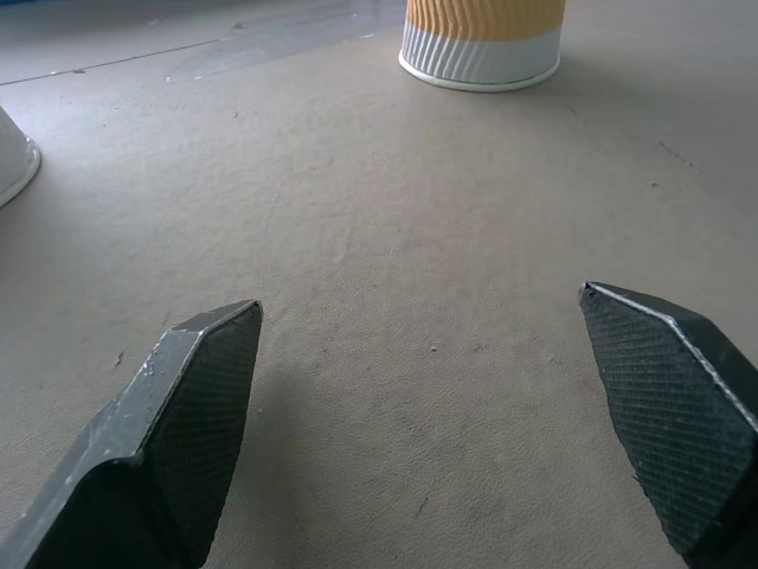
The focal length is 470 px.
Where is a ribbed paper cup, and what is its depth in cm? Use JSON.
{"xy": [462, 44], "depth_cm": 19.2}
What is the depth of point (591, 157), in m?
0.161
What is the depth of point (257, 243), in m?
0.134
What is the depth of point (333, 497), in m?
0.085
